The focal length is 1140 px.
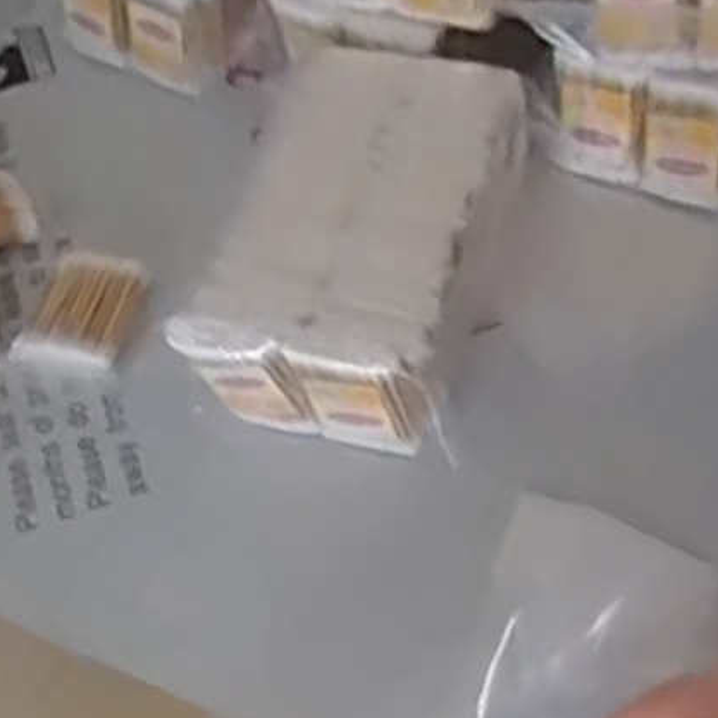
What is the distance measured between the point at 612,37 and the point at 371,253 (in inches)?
7.18

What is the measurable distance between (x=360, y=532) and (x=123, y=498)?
12.6 cm

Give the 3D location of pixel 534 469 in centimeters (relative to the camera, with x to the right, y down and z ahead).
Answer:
(8.6, 5.5, 55.7)

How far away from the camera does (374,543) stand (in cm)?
60.0

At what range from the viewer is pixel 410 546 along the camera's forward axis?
23.52 inches

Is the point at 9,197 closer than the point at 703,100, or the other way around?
the point at 703,100

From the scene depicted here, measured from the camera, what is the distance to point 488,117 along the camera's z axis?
60.9 centimetres

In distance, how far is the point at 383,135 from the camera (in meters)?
0.607

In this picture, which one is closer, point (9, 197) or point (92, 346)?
point (92, 346)

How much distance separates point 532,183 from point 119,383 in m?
0.263

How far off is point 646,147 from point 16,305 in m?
0.362

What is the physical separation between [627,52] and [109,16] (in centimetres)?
32.4

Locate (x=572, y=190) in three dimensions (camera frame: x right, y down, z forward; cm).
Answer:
(12.3, -9.4, 67.6)

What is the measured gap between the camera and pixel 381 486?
598 millimetres

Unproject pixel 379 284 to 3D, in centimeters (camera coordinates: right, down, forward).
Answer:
(1.0, -3.3, 53.8)

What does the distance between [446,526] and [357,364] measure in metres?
0.123

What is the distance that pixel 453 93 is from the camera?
62.8 cm

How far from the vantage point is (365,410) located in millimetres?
538

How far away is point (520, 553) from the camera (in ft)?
1.801

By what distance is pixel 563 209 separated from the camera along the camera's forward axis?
678 millimetres
